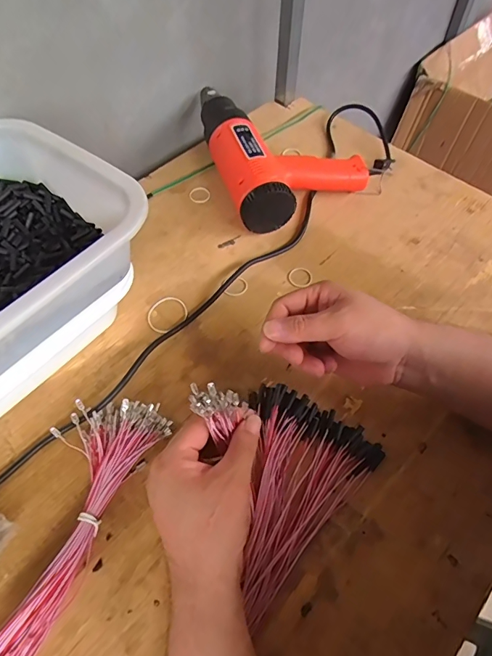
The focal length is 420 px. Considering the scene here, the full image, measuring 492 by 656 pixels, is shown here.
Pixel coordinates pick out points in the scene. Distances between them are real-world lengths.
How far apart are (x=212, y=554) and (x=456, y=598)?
21.2 centimetres

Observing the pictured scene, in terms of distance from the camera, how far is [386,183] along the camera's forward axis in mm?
595

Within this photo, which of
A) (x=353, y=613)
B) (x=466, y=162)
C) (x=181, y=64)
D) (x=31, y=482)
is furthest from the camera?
(x=466, y=162)

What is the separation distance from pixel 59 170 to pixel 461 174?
1.33 metres

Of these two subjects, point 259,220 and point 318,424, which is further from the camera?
point 259,220

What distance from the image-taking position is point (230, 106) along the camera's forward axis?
1.945 feet

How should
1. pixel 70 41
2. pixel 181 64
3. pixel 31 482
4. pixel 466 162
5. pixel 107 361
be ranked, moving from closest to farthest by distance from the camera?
pixel 31 482 < pixel 107 361 < pixel 70 41 < pixel 181 64 < pixel 466 162

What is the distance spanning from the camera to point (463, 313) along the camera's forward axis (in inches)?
19.10

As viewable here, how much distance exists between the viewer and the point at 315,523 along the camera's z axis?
1.204 feet

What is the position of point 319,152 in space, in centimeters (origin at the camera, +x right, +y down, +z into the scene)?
(11.4, -27.2, 65.0)

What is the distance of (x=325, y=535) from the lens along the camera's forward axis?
36.4cm

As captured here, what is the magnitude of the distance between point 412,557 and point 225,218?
0.43 m

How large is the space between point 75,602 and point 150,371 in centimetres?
20.7

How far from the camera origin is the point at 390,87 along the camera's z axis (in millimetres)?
1183

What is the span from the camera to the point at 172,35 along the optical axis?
590 mm

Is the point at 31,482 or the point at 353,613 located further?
the point at 31,482

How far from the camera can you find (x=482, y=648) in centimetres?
61.2

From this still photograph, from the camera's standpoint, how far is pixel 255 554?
1.135 feet

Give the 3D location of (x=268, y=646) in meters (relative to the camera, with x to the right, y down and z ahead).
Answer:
(0.017, 0.244, 0.321)

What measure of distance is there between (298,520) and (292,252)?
30.8 cm

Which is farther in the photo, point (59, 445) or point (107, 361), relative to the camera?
point (107, 361)

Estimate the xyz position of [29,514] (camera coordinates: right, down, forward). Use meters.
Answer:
(-0.193, 0.166, 0.373)

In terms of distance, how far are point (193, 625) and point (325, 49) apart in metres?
1.07
